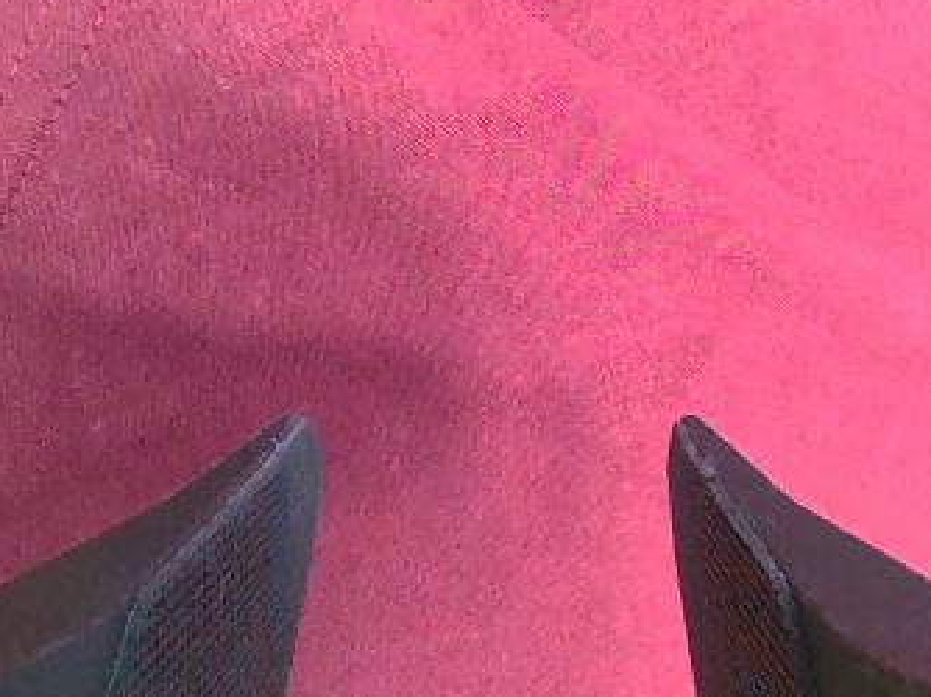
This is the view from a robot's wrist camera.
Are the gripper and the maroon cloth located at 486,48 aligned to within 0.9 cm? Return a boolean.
false

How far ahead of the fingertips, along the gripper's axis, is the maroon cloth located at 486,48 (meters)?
0.06

